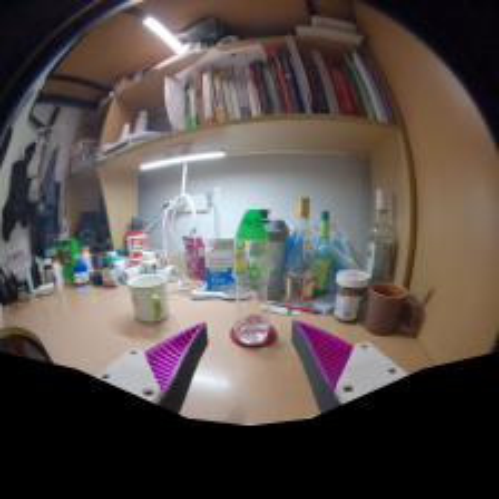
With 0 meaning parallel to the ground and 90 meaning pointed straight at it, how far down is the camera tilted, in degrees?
Approximately 10 degrees.
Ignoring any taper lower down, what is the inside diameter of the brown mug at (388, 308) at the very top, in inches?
Approximately 3.5 inches.
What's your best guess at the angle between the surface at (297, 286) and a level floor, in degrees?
Approximately 90 degrees.
